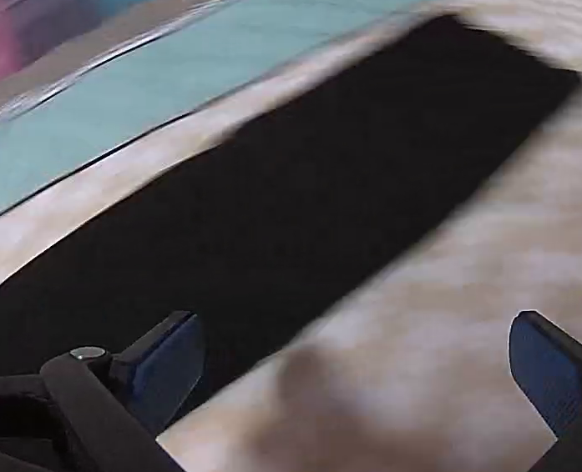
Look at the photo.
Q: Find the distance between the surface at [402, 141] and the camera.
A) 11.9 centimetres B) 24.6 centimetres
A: B)
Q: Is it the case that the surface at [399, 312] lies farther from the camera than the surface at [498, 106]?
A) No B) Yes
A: A)
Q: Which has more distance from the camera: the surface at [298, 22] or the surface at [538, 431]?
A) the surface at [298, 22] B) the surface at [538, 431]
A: A)
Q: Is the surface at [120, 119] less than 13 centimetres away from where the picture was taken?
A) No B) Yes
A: A)
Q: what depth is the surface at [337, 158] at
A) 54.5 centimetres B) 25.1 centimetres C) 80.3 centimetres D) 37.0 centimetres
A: B)
